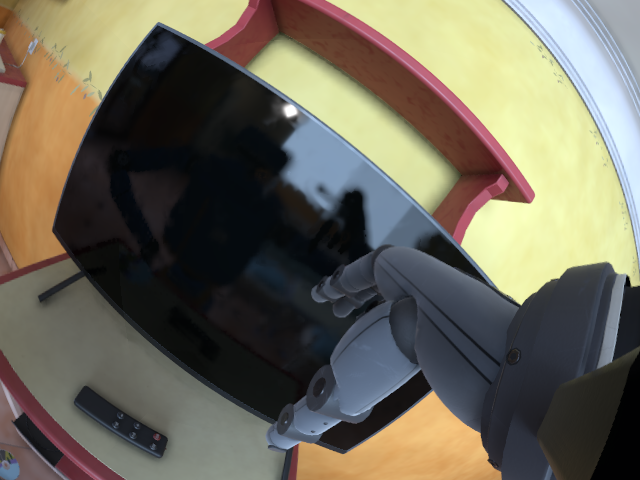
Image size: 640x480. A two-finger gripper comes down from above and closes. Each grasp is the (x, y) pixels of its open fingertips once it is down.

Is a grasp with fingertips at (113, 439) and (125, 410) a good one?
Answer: Yes

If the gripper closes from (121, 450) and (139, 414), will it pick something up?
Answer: Yes

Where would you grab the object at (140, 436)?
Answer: [[112, 440], [127, 410]]

